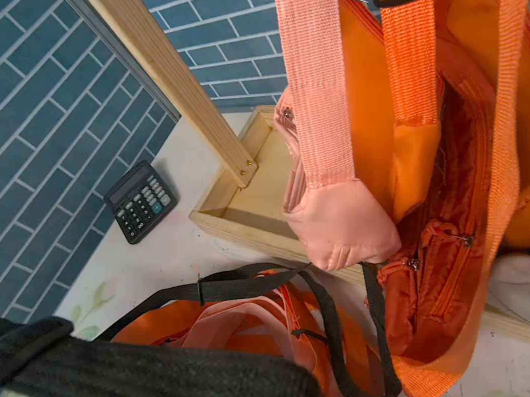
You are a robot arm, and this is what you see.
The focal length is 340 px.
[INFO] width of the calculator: 117 mm.
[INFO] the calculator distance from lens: 676 mm.
